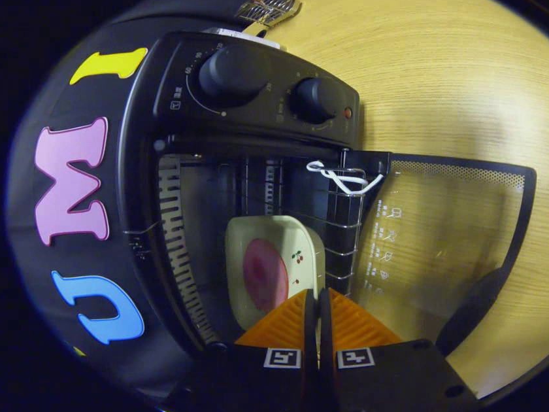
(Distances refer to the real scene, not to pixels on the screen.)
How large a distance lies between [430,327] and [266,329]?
0.184 meters

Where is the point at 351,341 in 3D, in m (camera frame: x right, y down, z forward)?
(0.031, 0.071, 0.074)

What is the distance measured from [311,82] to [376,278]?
213 millimetres

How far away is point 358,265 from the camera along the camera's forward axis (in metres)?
0.210

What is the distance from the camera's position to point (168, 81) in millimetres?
73

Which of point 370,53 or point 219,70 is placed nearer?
point 219,70

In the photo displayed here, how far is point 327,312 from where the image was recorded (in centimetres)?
10.5

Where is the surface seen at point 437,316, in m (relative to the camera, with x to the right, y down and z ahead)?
(0.153, 0.129, 0.137)

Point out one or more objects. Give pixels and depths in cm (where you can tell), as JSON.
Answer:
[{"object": "cream plate", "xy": [259, 239], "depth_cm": 20.8}, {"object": "white cord", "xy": [349, 189]}, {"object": "wire rack", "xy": [346, 225]}, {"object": "black toaster oven", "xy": [259, 104], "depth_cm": 10.8}]

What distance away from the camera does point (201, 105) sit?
88 mm

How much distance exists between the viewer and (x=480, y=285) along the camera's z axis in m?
0.104

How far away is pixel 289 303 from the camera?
0.123 m

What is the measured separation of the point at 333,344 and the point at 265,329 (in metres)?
0.036

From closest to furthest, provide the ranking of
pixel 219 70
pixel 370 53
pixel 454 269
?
pixel 219 70, pixel 454 269, pixel 370 53

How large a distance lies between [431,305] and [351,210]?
0.457 ft

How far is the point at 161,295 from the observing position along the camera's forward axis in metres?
0.094

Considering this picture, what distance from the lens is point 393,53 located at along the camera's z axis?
0.137m

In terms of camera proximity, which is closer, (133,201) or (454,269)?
(133,201)
